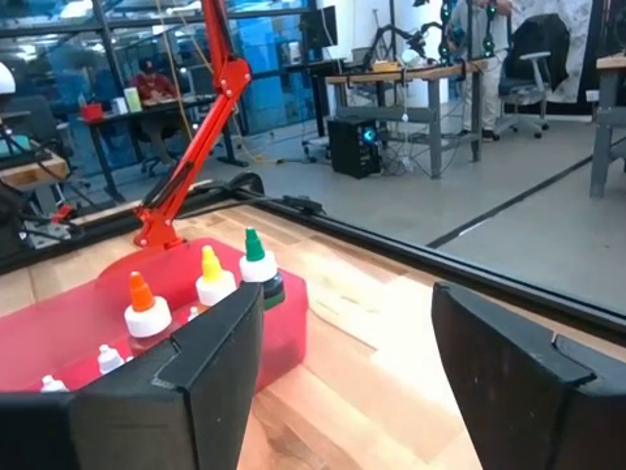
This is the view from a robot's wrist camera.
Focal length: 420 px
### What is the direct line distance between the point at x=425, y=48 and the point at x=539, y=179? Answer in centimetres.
Close to 124.2 cm.

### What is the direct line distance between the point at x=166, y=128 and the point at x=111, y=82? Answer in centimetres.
Close to 60.8 cm.

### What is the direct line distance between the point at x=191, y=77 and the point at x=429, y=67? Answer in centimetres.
Close to 198.5 cm.

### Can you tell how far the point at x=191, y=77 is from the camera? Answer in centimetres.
The depth is 361.9 cm.

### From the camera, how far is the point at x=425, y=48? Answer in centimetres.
It's roughly 306.6 cm from the lens.

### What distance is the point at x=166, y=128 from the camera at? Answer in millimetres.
Close to 3657 mm.

